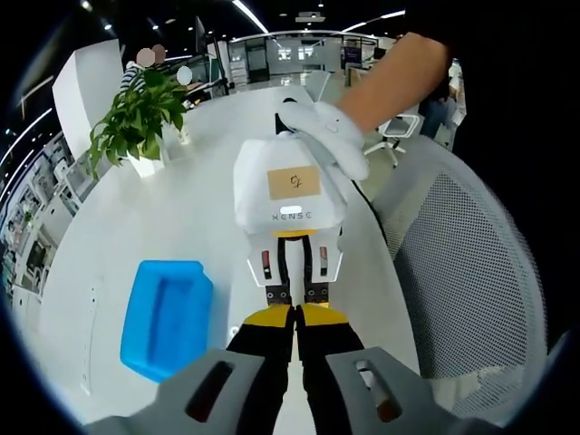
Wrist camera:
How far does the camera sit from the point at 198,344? Approximately 17.0 centimeters.
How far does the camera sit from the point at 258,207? Approximately 9.3 centimeters.
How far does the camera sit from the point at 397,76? Approximately 14.3 centimeters.
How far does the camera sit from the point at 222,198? Approximately 37.9 centimeters.
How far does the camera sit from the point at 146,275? Approximately 21.9 centimeters.
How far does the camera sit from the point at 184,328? Approximately 20.1 centimeters.
